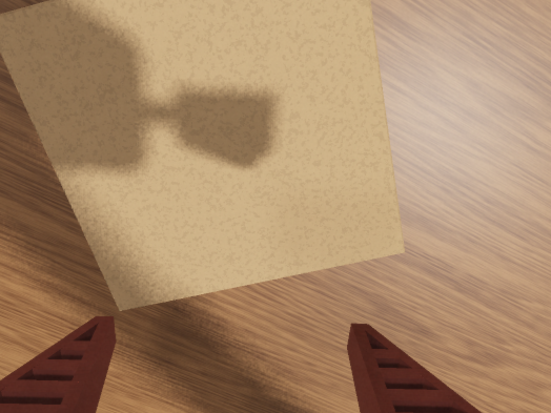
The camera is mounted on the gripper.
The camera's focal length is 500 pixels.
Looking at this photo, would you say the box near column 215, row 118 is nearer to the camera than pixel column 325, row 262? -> Yes.
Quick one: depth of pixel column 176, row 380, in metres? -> 0.286m.
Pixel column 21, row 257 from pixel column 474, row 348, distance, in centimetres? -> 24.6cm.
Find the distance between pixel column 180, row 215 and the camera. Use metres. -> 0.214m.
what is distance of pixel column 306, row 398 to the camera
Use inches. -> 11.7in.
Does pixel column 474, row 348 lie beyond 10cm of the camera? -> Yes.
